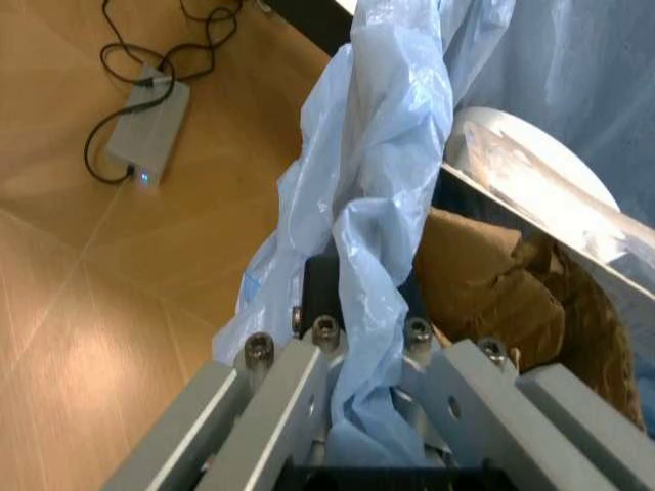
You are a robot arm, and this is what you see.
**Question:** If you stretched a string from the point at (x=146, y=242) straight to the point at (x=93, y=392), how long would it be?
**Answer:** 28.9 centimeters

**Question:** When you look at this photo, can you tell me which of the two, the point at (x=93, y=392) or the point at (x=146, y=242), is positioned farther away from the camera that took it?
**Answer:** the point at (x=146, y=242)

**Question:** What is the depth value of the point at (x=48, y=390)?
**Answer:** 69.7 centimeters

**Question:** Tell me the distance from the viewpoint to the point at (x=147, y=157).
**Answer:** 90.3 centimeters

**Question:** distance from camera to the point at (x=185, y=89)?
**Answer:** 101.6 centimeters

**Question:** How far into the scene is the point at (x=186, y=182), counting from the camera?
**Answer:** 96.5 centimeters

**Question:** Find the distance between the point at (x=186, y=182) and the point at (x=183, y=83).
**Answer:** 27.4 centimeters

